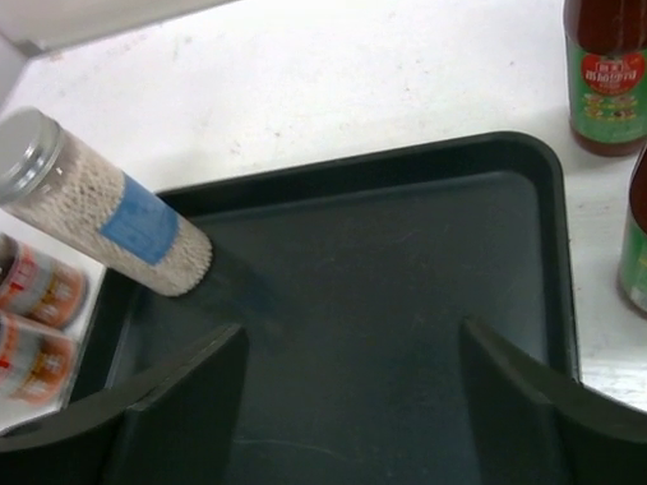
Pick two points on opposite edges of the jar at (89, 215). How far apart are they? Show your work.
True size ≈ 5.5 cm
Edges: (70, 244), (119, 170)
Size in the image = sqrt((119 - 70)^2 + (244 - 170)^2) = 89 px
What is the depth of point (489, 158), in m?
0.322
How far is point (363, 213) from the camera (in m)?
0.353
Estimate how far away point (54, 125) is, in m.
0.280
